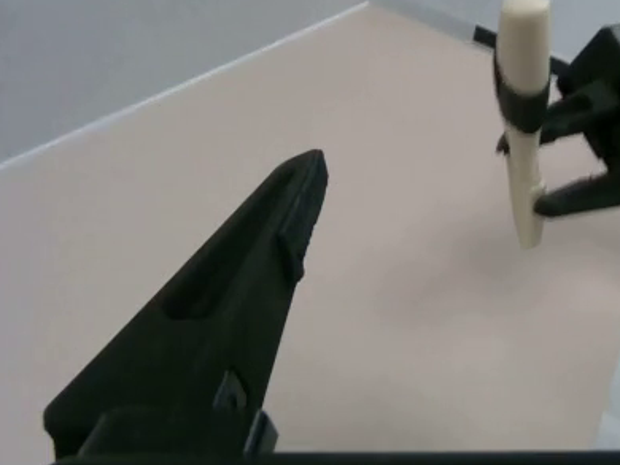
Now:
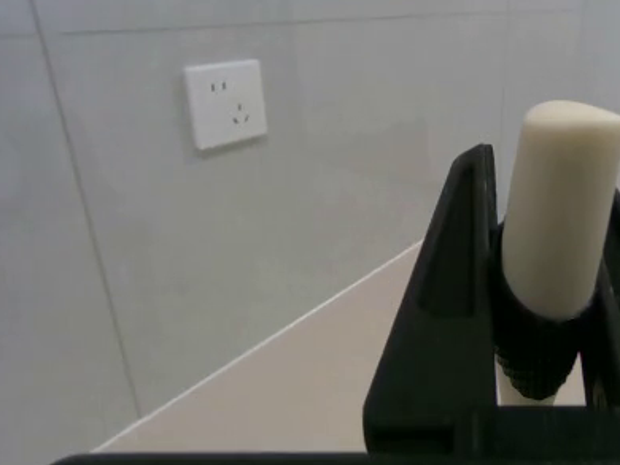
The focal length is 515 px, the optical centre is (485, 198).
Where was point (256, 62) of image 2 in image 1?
out of view
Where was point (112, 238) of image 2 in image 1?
out of view
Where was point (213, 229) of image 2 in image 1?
out of view
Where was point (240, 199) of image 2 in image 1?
out of view
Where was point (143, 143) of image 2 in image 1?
out of view
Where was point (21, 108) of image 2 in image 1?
out of view
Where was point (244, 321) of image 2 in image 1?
[96, 104]
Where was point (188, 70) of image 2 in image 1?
out of view
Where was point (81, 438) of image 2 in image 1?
out of view
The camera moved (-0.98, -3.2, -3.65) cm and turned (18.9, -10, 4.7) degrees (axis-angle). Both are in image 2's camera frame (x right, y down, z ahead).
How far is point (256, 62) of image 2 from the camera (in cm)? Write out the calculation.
Same point in image 1: out of view, so can't triangulate
Estimated depth ≈ 55.3 cm
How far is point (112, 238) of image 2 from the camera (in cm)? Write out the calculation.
Same point in image 1: out of view, so can't triangulate
Estimated depth ≈ 46.4 cm
